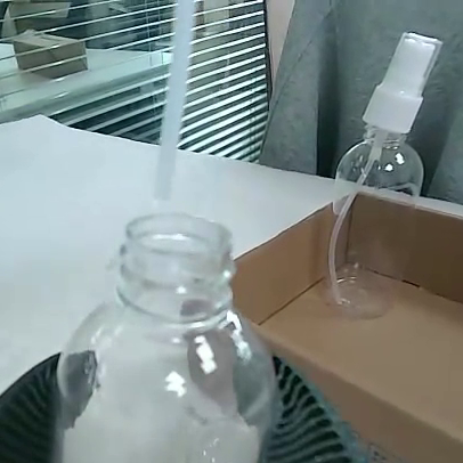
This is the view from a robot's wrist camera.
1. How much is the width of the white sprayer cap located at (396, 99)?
1.9 cm
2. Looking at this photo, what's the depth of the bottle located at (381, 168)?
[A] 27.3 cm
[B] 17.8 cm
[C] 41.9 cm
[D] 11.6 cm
[A] 27.3 cm
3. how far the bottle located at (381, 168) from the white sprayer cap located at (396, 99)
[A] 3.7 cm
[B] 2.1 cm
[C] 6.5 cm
[A] 3.7 cm
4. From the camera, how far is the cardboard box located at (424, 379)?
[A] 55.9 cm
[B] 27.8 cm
[B] 27.8 cm
